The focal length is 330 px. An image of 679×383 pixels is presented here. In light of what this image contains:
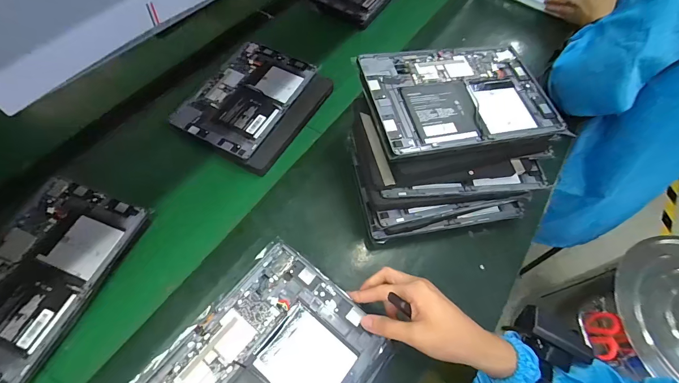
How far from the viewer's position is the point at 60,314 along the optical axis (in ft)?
1.341

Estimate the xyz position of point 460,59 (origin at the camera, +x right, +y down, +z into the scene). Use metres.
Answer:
(0.182, -0.198, 0.491)

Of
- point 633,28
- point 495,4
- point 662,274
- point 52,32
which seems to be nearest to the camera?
point 52,32

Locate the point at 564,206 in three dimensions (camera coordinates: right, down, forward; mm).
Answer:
(571, 38, 825)

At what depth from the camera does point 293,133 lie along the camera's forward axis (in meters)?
0.587

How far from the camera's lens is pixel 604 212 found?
794 millimetres

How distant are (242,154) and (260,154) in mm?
29

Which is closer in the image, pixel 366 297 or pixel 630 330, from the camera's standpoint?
pixel 366 297

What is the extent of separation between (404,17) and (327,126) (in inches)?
16.52

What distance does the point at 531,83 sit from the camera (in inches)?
19.24

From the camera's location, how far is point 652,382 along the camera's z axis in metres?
0.358

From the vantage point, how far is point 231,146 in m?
0.551

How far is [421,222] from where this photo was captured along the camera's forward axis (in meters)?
0.478

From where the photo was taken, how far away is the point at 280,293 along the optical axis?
37.5cm

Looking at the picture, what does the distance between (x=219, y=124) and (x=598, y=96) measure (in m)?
0.696

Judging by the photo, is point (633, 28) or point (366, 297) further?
point (633, 28)

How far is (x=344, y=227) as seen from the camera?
0.513 m

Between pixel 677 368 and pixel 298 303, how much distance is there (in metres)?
0.865

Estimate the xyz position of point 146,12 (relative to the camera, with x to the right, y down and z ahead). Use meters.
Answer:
(-0.312, -0.289, 0.526)

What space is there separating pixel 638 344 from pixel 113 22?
1.194m

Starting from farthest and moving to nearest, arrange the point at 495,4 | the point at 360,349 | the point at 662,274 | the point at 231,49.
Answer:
the point at 495,4, the point at 662,274, the point at 231,49, the point at 360,349

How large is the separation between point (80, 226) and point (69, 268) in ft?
0.199
